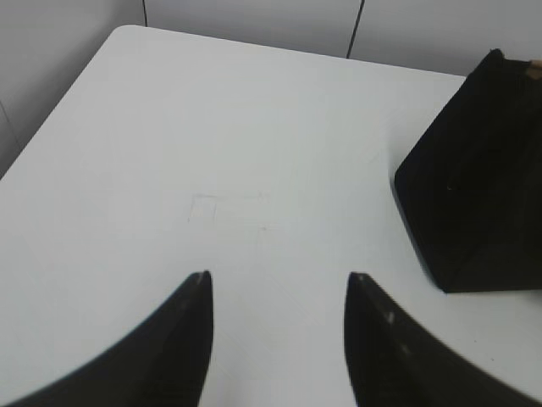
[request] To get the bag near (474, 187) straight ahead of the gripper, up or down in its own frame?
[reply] Down
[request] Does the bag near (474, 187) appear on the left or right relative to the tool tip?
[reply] Right
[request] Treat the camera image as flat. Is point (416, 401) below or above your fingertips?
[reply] Below
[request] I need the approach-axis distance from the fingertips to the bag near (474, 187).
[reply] About 0.213 m
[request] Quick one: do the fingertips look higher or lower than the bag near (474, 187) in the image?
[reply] Lower
